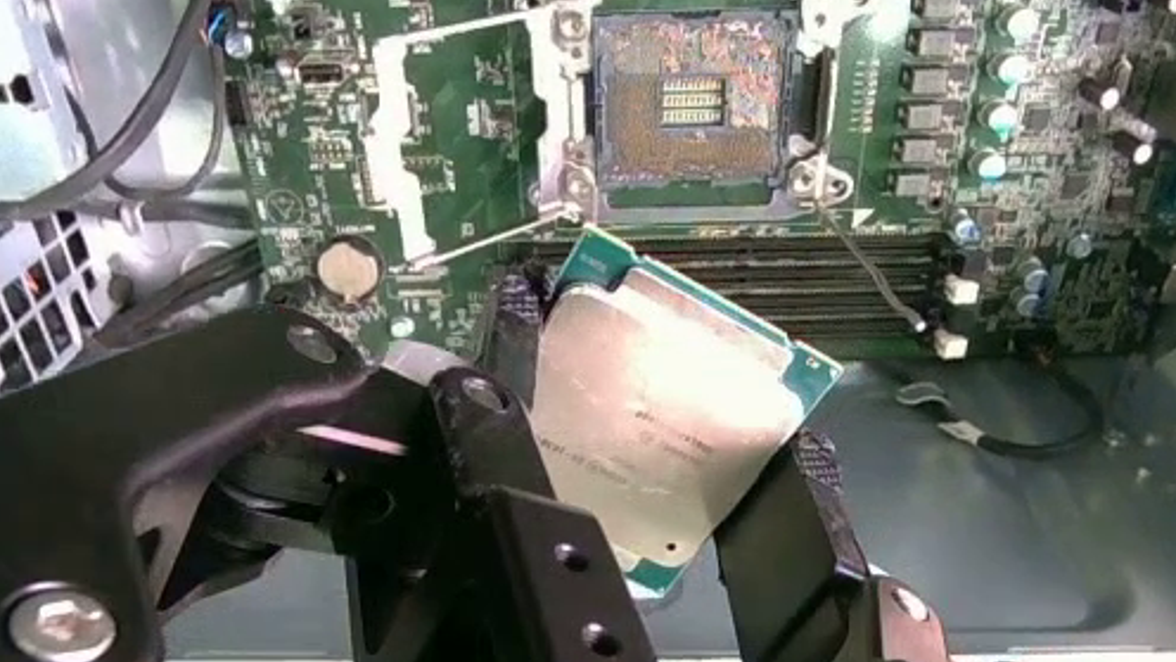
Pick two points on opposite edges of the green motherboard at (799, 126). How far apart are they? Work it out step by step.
Physical size ≈ 28.2 cm
Opposite edges: (233, 126), (1151, 126)
Size in pixels = 1151 - 233 = 918 px
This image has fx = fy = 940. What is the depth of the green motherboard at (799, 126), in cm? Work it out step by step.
Depth = focal length * physical size / size in pixels = 940 * 28.2 / 918 = 28.9 cm
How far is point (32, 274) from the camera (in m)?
0.291
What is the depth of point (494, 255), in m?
0.315
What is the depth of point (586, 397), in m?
0.142
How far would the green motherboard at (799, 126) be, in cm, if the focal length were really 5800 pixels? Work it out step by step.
Depth = focal length * physical size / size in pixels = 5800 * 28.2 / 918 = 178.2 cm
